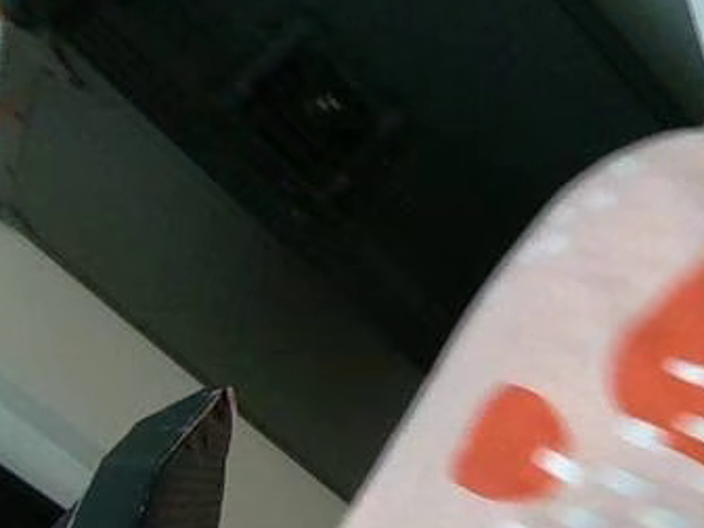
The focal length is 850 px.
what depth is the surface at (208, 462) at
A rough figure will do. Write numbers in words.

ten centimetres

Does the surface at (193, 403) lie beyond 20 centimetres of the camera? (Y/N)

N

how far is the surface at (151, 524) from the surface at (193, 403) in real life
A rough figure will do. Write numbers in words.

three centimetres

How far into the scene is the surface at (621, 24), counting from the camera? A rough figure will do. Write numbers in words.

eighty-seven centimetres

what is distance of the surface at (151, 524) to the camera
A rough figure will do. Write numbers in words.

eight centimetres

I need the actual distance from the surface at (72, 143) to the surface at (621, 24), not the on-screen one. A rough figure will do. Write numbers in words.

fifty-five centimetres

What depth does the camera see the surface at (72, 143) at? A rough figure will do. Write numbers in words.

eighty-two centimetres

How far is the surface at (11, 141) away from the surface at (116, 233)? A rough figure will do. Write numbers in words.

fourteen centimetres

